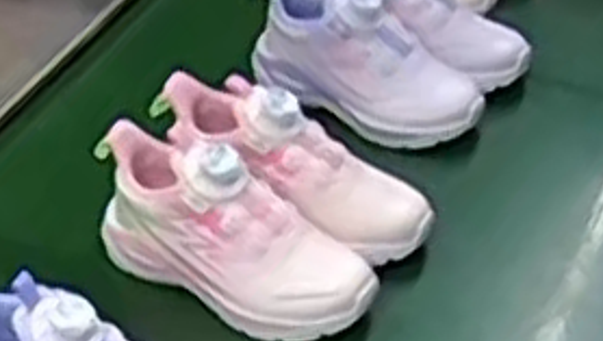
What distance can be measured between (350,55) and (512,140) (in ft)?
0.523

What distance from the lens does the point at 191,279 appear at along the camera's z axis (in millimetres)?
990

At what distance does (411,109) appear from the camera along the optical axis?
3.779 feet

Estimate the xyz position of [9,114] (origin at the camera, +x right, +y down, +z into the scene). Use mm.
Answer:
(-261, -50, 1222)

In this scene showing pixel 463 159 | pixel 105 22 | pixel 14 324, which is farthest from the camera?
pixel 105 22

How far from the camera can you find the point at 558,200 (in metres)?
1.106

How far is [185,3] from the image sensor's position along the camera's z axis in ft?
4.298

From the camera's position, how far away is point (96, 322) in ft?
2.813

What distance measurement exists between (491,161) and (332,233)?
0.192 metres

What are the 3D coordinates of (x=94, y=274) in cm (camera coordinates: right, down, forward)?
(-15.8, 8.0, 103.2)

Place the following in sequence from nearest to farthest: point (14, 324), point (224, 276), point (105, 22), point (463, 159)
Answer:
point (14, 324) → point (224, 276) → point (463, 159) → point (105, 22)

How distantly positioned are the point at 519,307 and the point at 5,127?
490mm

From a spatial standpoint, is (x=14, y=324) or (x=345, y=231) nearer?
(x=14, y=324)

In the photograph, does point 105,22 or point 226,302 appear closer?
point 226,302

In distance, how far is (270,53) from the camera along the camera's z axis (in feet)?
3.934

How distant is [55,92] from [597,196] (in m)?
0.494

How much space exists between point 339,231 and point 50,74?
378 mm

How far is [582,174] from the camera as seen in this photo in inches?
45.08

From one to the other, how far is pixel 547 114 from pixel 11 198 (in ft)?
1.549

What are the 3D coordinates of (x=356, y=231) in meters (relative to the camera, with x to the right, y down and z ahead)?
(0.042, 0.047, 1.032)

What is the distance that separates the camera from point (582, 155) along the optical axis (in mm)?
1168

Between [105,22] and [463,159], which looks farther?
[105,22]

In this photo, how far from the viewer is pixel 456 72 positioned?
1.177 metres
